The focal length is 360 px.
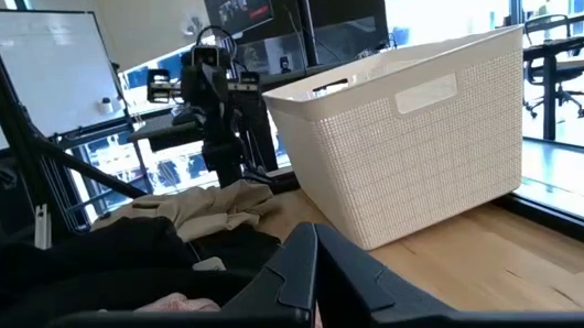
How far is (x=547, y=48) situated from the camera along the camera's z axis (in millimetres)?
2694

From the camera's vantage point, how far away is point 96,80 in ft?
10.911

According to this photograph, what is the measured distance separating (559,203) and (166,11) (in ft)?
11.831

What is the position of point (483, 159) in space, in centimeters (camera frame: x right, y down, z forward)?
(24.0, -0.6, 45.5)

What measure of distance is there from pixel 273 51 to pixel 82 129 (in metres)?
2.110

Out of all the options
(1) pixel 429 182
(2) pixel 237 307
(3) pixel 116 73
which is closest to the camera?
(2) pixel 237 307

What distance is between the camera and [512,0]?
3.889 metres

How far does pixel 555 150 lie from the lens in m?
3.051

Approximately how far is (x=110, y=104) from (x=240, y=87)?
10.960 feet

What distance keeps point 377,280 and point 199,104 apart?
552 mm

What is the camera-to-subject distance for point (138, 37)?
3.381 m

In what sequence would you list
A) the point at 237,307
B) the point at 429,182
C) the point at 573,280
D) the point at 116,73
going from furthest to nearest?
the point at 116,73, the point at 429,182, the point at 573,280, the point at 237,307

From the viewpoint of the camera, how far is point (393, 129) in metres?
0.415

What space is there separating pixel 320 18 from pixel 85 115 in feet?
7.842

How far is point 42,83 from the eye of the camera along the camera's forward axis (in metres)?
2.957

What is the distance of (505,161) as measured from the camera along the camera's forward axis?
1.533ft

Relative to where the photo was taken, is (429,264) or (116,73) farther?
(116,73)

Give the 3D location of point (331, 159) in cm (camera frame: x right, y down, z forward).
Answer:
(4.5, -0.5, 41.4)

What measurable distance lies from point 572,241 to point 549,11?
14.801 feet

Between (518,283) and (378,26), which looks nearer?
(518,283)

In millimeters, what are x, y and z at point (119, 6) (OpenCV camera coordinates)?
(-1601, -1465, 3288)

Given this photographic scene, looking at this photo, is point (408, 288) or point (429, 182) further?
point (429, 182)

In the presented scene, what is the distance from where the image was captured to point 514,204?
504 millimetres
